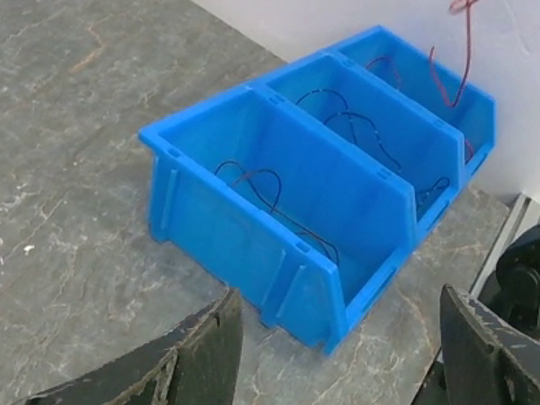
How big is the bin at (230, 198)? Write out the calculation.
Real size ≈ 25.0 cm
Edges: (160, 122), (383, 289)
Apparent size = sqrt((383 - 160)^2 + (289 - 122)^2) = 279 px
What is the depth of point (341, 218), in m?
0.572
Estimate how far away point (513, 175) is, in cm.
81.4
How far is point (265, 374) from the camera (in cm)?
46.5
